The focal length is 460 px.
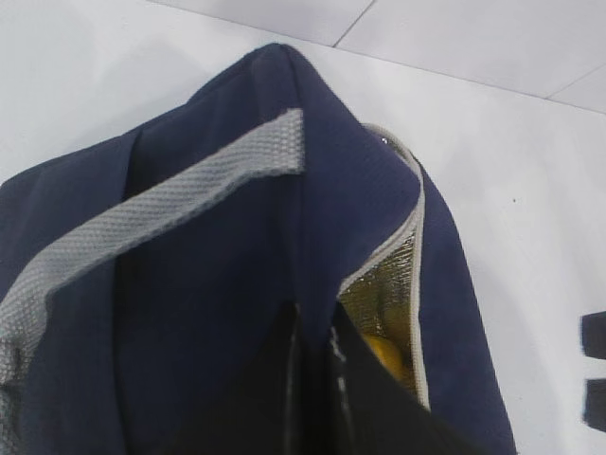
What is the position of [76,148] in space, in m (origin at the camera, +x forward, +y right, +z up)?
(0.337, -0.163, 0.046)

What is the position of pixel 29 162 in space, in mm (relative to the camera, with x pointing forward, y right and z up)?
(318, -185, 34)

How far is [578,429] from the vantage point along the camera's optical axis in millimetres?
498

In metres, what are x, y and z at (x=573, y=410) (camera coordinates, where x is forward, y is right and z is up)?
(0.507, 0.292, -0.214)

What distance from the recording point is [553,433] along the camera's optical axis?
0.479 meters

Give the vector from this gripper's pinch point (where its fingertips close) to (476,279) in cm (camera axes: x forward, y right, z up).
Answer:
(38.9, 18.6, -3.7)

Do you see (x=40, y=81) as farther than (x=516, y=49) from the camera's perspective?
No

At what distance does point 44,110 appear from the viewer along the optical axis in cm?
33.6

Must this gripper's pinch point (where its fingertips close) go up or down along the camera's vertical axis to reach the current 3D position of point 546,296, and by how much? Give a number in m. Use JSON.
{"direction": "down", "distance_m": 0.064}

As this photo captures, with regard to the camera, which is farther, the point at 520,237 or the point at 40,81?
the point at 520,237

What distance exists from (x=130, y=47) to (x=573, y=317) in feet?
1.864

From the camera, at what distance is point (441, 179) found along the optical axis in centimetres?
53.7

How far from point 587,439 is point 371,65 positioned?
0.471 meters

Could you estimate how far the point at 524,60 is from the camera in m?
0.611

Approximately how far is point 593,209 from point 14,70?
726 mm

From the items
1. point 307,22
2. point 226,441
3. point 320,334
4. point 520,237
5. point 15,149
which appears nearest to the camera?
point 226,441

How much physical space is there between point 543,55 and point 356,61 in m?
0.261

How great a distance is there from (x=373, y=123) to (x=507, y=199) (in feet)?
0.693

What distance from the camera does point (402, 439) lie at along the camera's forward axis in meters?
0.063

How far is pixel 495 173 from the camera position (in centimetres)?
59.5

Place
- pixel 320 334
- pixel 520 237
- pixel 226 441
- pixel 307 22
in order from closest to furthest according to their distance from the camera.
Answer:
1. pixel 226 441
2. pixel 320 334
3. pixel 307 22
4. pixel 520 237

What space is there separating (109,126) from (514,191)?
487mm

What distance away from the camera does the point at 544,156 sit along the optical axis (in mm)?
670

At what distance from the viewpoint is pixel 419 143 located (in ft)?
1.771

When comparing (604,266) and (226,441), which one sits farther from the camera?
(604,266)

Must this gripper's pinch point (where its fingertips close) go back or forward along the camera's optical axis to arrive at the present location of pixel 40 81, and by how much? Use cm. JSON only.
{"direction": "forward", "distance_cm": 22.2}

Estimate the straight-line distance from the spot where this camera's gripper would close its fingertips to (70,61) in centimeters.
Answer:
33.5
